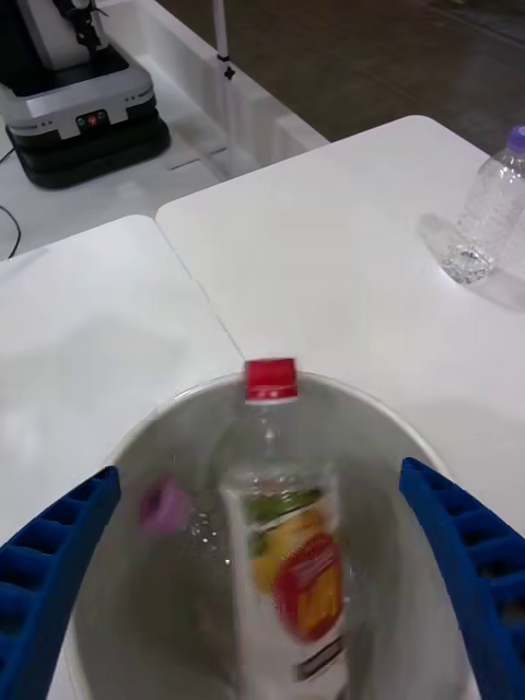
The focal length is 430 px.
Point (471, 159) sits 0.77 metres from the camera.
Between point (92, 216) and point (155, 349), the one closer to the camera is point (155, 349).
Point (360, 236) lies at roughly 0.67 metres from the camera.
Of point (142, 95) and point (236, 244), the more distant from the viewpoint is point (142, 95).
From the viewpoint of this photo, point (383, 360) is 0.54 metres away.
